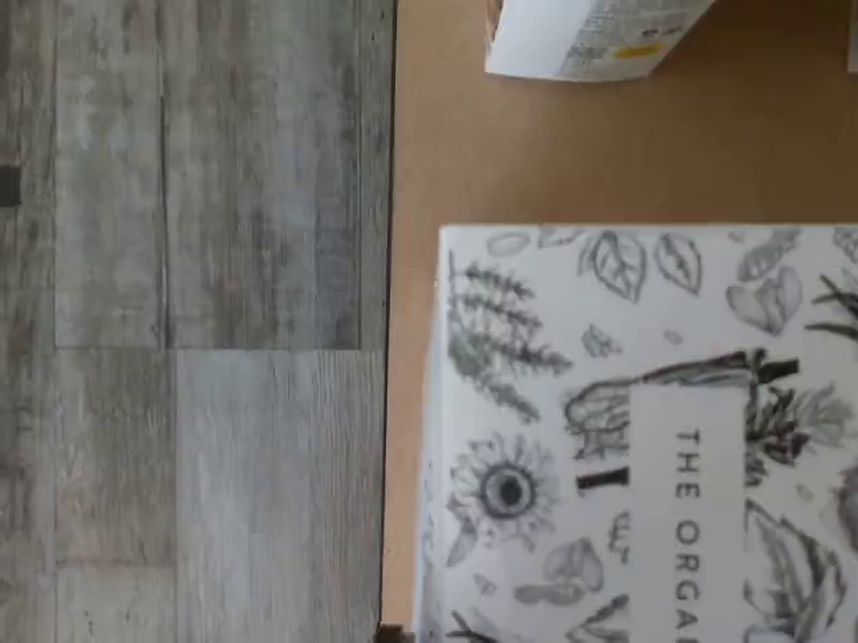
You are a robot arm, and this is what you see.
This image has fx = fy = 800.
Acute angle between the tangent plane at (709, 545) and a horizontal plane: 5 deg
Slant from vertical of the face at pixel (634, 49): 1 deg
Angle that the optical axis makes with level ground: 90 deg
